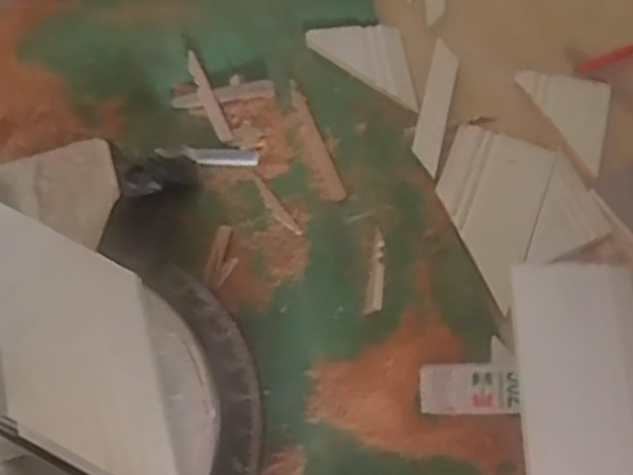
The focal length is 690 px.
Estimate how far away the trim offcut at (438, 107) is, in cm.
67.7
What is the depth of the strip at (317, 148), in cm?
66.8
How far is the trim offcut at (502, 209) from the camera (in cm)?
64.0
